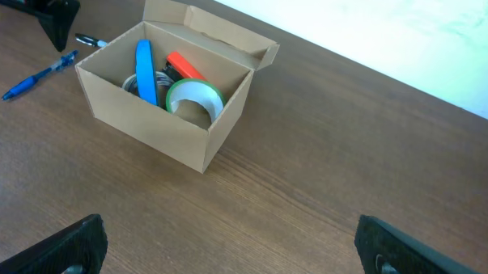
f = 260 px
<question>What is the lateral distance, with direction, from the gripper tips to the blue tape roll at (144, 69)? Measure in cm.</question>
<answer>left by 12.6</answer>
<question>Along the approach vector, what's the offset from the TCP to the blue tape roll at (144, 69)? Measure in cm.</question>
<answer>29.7</answer>
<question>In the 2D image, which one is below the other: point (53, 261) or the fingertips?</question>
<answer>point (53, 261)</answer>
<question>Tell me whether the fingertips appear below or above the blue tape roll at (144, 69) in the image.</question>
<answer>below</answer>
